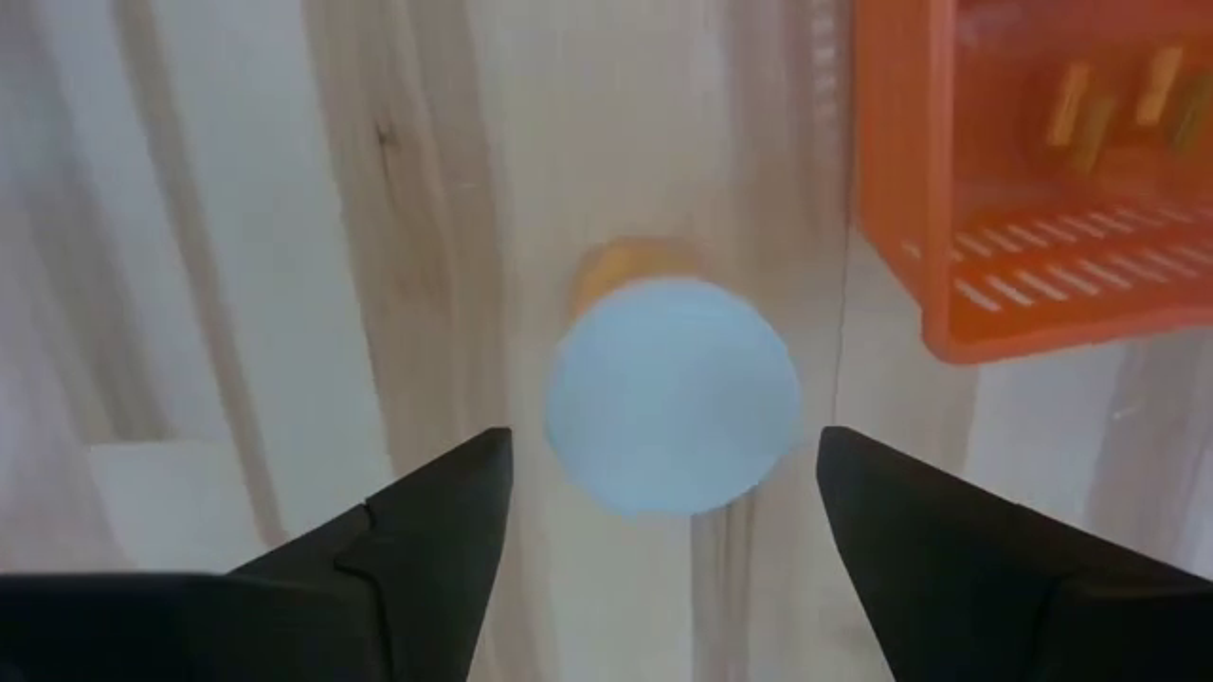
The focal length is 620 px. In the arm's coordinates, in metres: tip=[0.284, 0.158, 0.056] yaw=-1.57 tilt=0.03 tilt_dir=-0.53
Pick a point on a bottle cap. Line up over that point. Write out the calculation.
Bottle cap: pixel (671, 394)
Going straight down, the gripper lands at: (668, 448)
Gap right in the image ≈ 0.000 m
Gap up in the image ≈ 0.011 m
Image right, in the arm's axes = (cos(yaw), sin(yaw)) = (cos(-1.57), sin(-1.57)) = (0.001, -1.000)
Image up, in the arm's axes = (-sin(yaw), cos(yaw)) = (1.000, 0.001)
Move = gap right * image right + gap up * image up = 0.000 * (0.001, -1.000) + 0.011 * (1.000, 0.001) = (0.011, 0.000) m
New position = tip + move = (0.284, 0.158) + (0.011, 0.000) = (0.295, 0.158) m
Length of the move = sqrt(0.011^2 + 0.000^2) = 0.011 m
Already lined up (within 0.02 m)? 0.011 < 0.02, so yes
